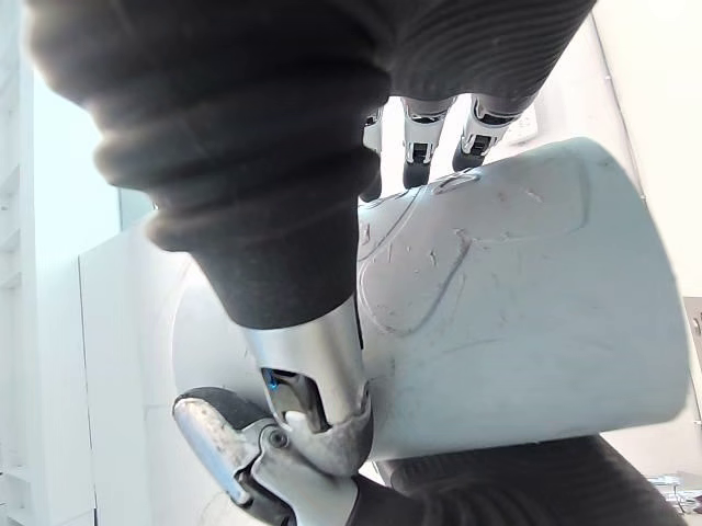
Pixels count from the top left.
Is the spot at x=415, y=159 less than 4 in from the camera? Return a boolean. false
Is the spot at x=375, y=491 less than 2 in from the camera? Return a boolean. false
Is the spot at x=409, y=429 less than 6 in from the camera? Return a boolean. true
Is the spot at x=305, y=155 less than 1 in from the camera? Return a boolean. false
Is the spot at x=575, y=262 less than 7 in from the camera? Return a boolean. true
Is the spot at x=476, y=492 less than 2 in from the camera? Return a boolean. false
